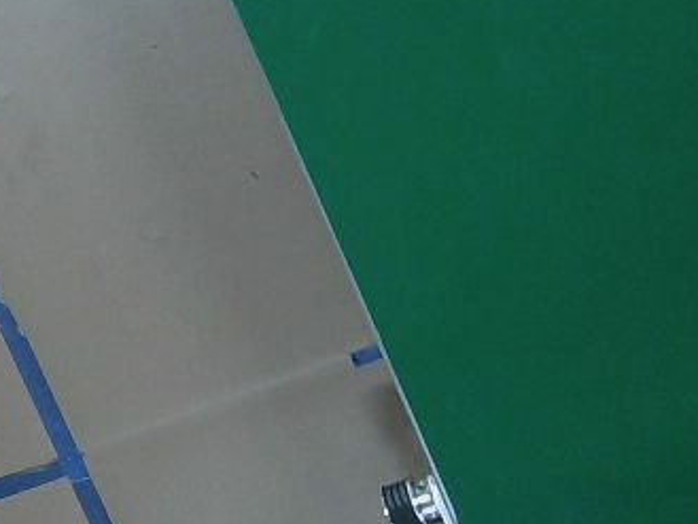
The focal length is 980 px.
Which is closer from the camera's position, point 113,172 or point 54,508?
point 113,172

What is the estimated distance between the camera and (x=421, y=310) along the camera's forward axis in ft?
1.159

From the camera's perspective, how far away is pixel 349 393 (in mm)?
438

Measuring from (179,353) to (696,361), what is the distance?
212 millimetres

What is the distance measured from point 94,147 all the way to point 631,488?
0.827 feet

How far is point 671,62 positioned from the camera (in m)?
0.333

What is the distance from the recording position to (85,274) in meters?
0.428

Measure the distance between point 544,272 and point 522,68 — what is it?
0.233 ft

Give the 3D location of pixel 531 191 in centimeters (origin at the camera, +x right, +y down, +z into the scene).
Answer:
(6.2, -2.4, 34.4)

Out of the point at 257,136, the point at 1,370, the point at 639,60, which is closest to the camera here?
the point at 639,60

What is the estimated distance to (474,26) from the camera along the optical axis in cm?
33.0

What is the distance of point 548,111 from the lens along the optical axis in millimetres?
337

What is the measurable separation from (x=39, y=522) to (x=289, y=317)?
0.516 feet

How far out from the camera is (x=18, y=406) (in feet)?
1.453

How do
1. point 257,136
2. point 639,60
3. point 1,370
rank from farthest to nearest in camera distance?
point 1,370
point 257,136
point 639,60

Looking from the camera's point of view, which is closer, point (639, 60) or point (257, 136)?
point (639, 60)

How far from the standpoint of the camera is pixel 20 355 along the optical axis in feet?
1.435

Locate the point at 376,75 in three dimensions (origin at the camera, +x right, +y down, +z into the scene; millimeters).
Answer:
(9, -64, 334)

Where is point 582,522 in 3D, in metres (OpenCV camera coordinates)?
(0.084, 0.095, 0.371)

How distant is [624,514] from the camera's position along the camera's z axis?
371 millimetres

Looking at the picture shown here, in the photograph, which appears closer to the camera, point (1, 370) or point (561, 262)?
point (561, 262)

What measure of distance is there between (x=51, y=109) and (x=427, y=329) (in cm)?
18.8

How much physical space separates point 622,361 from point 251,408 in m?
0.165
